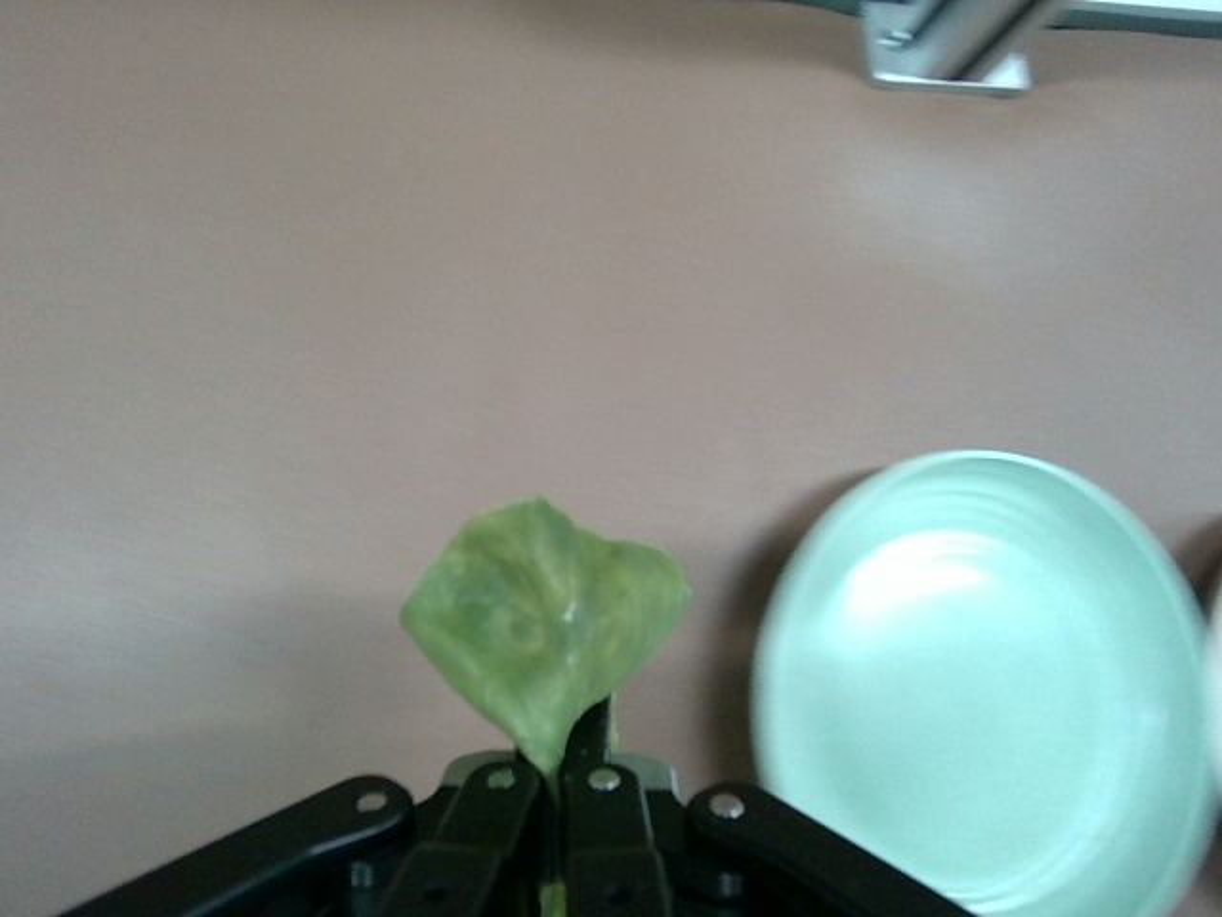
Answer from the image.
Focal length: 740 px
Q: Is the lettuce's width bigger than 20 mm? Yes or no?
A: yes
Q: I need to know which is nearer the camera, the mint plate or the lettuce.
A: It looks like the lettuce is nearer.
